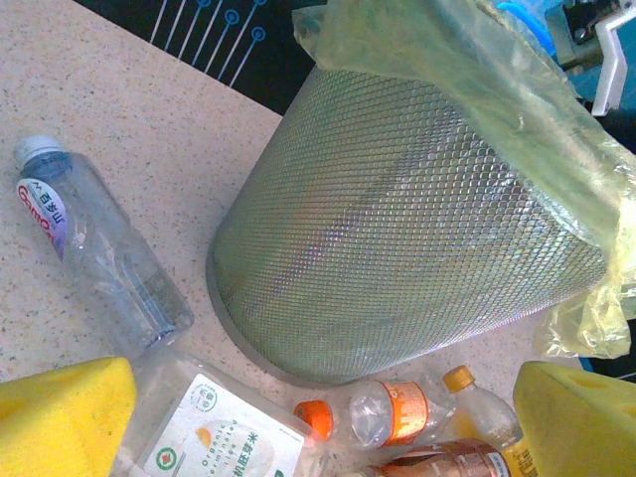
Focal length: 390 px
Lining the jaws up with the white cap at pixel (32, 146) requires a translation of 21.2 centimetres left and 0.6 centimetres up.
In the pointing direction, the distance still to close between the jaws and the white cap at pixel (32, 146) is 20.6 centimetres.
From the fingertips, the distance to the white label at pixel (43, 203) comes to 25.4 centimetres.
